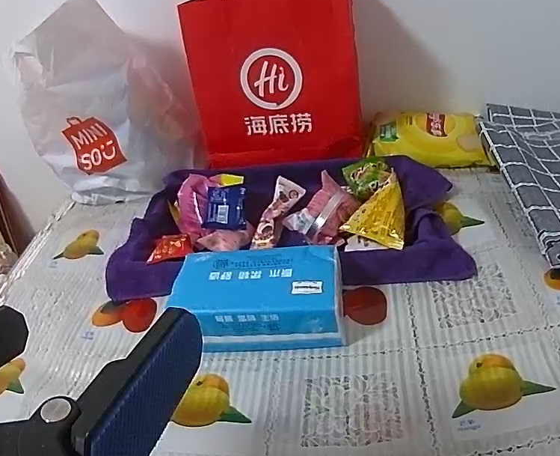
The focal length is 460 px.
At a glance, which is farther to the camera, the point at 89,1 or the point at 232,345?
the point at 89,1

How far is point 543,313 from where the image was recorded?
1.217ft

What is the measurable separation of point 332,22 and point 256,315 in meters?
0.36

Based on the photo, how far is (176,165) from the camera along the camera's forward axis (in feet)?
2.22

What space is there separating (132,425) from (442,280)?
40.7cm

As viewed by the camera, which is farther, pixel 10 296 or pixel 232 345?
pixel 10 296

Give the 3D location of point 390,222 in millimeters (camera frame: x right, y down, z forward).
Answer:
(110, -6, 452)

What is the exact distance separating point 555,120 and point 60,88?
0.75m

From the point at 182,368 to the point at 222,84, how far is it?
1.788ft

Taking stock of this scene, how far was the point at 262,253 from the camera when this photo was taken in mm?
439

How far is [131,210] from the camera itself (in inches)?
26.52

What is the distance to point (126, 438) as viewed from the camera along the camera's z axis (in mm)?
82

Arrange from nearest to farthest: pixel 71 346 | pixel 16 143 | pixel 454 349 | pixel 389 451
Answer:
pixel 389 451, pixel 454 349, pixel 71 346, pixel 16 143

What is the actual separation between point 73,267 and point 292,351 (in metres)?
0.34

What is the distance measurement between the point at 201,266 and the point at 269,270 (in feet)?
0.23

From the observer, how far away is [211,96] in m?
0.61

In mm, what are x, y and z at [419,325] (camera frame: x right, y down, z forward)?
(125, 91, 404)

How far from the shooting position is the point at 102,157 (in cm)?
64.8

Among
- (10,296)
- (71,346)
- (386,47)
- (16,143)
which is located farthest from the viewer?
(16,143)

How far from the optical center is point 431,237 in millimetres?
450

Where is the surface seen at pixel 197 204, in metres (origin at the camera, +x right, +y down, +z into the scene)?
(-0.101, -0.026, 0.557)

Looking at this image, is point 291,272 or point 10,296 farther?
point 10,296

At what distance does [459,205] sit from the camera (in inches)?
21.05
